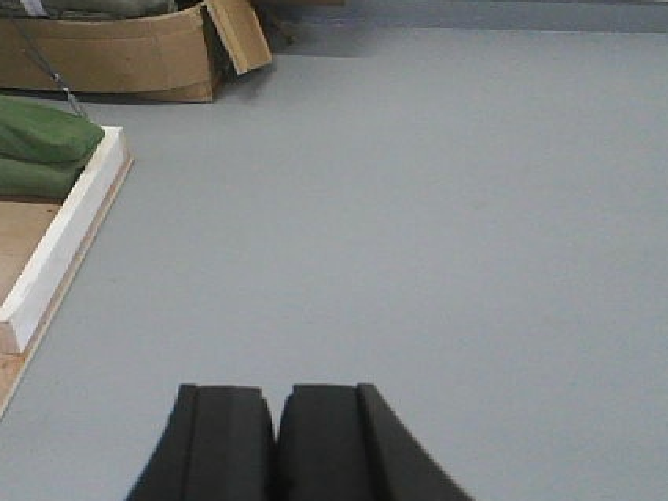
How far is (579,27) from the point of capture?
2.467 metres

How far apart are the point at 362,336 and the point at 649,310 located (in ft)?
1.751

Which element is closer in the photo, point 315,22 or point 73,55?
point 73,55

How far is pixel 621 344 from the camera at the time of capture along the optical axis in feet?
4.621

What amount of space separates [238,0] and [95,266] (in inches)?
37.38

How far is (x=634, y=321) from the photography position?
4.778 feet

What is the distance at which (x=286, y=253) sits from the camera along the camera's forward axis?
158.3cm

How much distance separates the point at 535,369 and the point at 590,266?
0.325m

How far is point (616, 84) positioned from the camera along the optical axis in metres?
2.200

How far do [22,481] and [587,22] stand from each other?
2.089 metres

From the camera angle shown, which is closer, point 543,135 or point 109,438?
point 109,438

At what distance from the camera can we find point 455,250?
1606 millimetres

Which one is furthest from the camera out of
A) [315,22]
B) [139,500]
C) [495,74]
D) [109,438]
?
[315,22]

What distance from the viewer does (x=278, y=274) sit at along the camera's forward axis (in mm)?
1534

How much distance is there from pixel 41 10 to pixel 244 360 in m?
1.117

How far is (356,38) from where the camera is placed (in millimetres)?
2429

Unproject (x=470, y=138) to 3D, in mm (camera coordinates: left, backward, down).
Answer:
(-338, -1960, -278)

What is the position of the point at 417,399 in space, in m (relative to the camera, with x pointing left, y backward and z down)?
(-0.135, -1.292, 0.244)

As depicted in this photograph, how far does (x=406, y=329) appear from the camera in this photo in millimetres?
1423

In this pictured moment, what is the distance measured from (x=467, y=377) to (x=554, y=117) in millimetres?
970

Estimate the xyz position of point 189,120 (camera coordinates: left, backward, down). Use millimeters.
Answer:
(379, -2011, -343)

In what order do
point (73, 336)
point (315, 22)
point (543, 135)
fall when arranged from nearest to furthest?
point (73, 336) → point (543, 135) → point (315, 22)

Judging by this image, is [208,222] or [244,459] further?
[208,222]
